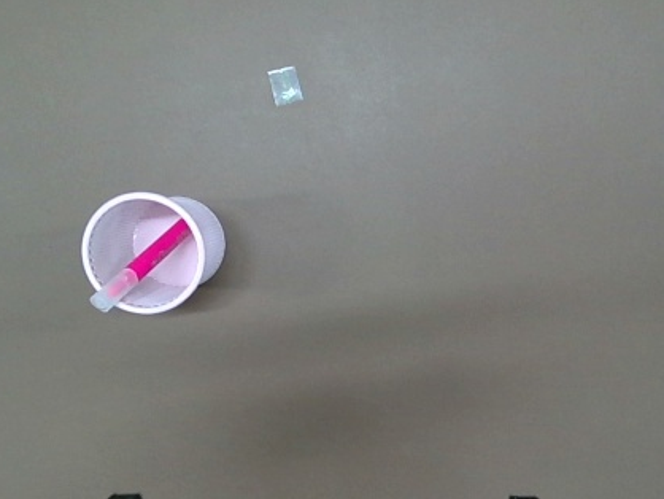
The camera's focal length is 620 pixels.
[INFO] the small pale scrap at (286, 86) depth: 54.0 cm
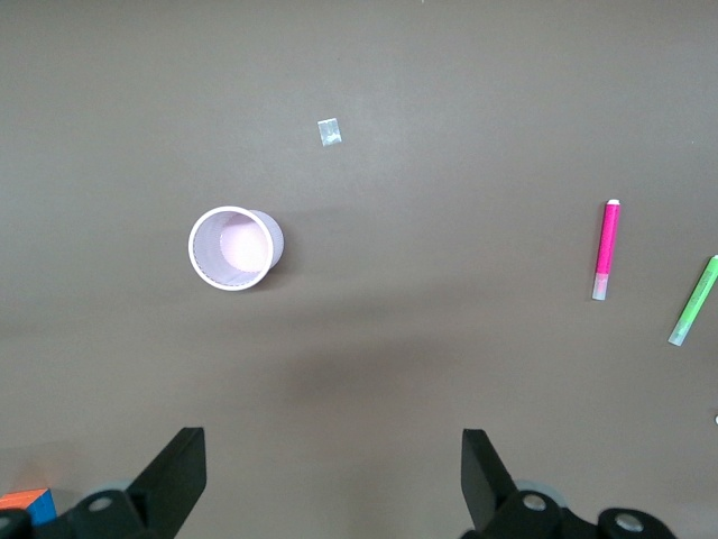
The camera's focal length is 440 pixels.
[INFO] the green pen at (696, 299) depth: 58.0 cm
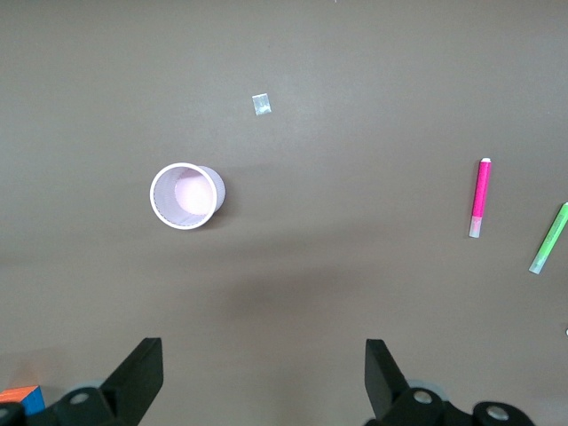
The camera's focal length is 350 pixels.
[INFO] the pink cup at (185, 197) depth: 55.3 cm
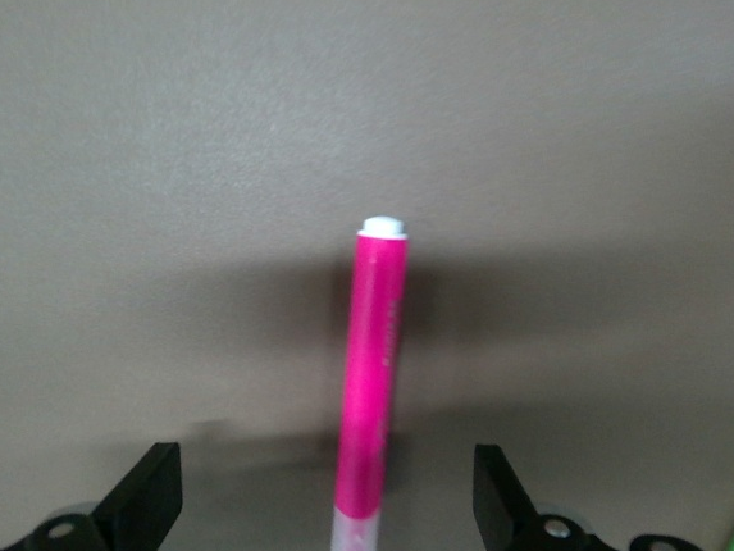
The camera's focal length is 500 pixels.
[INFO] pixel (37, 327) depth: 16.0 cm
